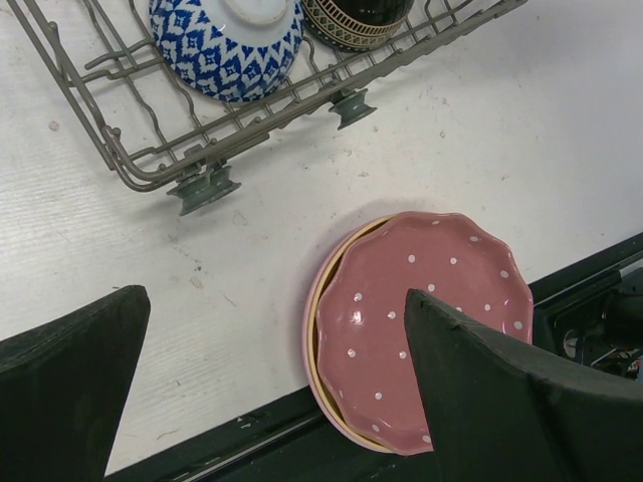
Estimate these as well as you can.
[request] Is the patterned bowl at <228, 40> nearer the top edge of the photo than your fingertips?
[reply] Yes.
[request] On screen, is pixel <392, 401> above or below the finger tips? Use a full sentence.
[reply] In the picture, pixel <392, 401> is below the finger tips.
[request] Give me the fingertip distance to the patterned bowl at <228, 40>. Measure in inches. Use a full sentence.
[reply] The gap between the jaw tips and the patterned bowl at <228, 40> is about 8.1 in.
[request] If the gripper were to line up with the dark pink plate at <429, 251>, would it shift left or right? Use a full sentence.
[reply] To grasp the dark pink plate at <429, 251>, the jaws have to slide right.
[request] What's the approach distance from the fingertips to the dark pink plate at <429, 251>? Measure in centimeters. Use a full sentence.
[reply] The forward distance from the fingertips along the tool axis to the dark pink plate at <429, 251> is 14.7 cm.
